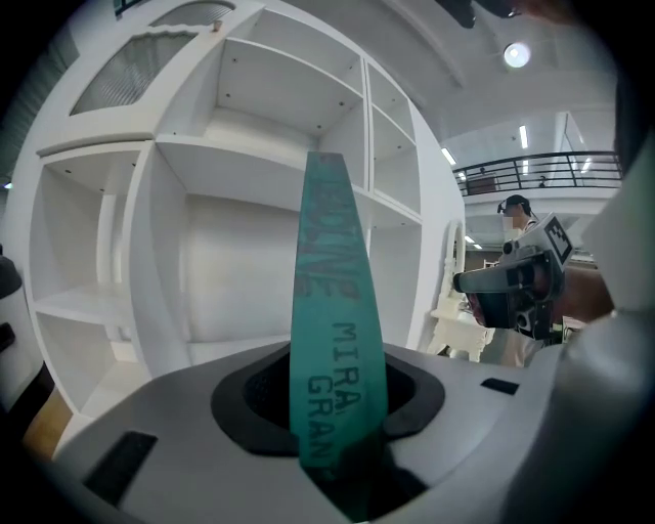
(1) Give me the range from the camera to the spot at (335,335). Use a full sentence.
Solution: The spot at (335,335) is at a depth of 0.072m.
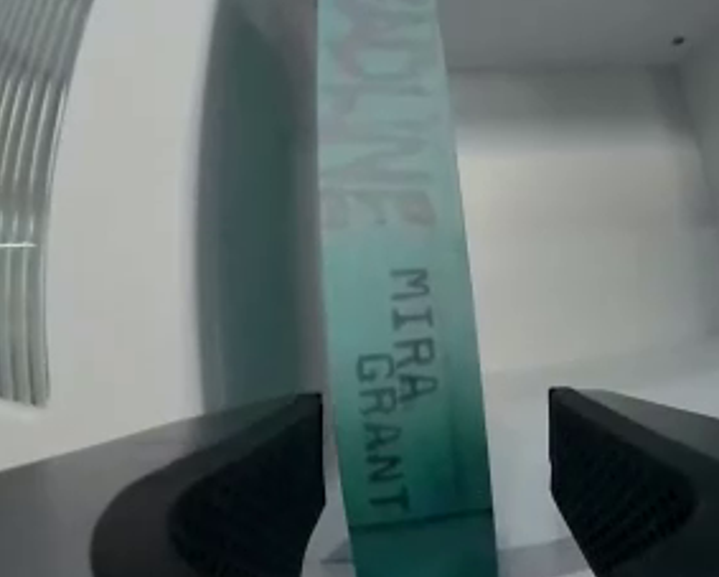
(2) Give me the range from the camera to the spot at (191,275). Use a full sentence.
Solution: The spot at (191,275) is at a depth of 0.114m.
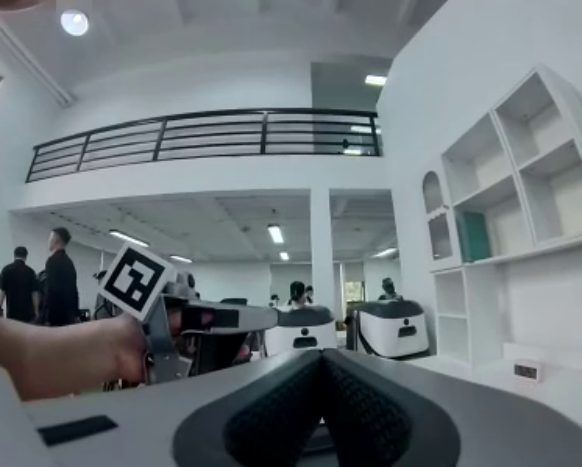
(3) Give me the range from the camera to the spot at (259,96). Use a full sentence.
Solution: The spot at (259,96) is at a depth of 3.588m.
